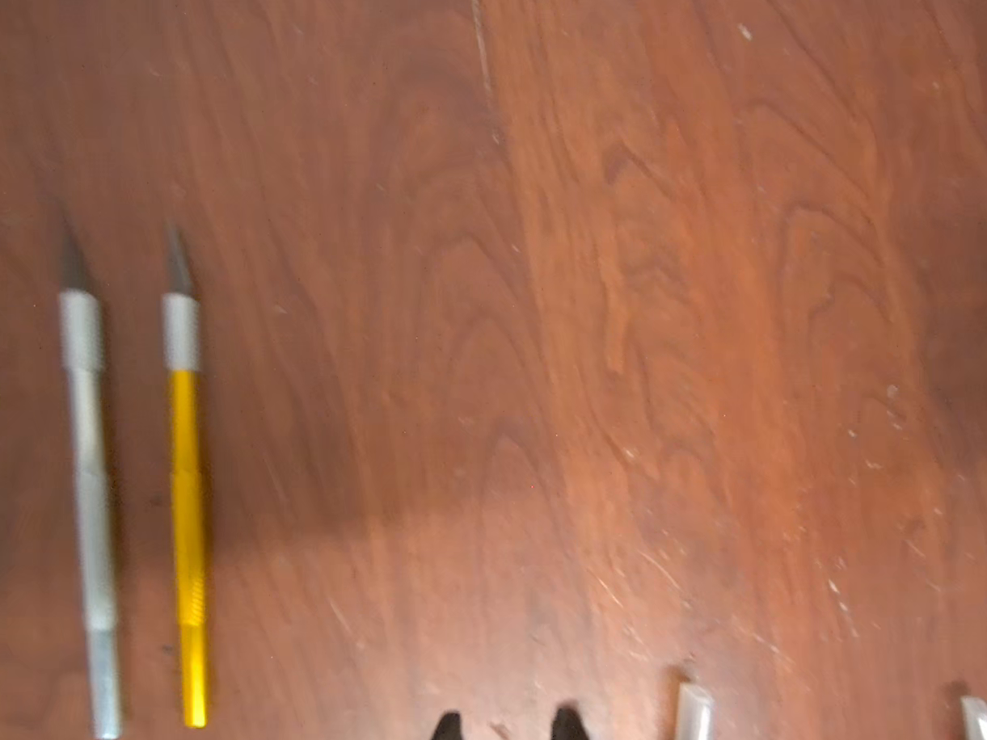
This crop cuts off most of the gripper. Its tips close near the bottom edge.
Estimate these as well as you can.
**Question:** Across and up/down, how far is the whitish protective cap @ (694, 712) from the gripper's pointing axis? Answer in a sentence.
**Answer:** Move the gripper 6.3 cm to the right and 8.0 cm down.

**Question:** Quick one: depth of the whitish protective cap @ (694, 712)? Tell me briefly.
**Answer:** 18.7 cm, roughly.

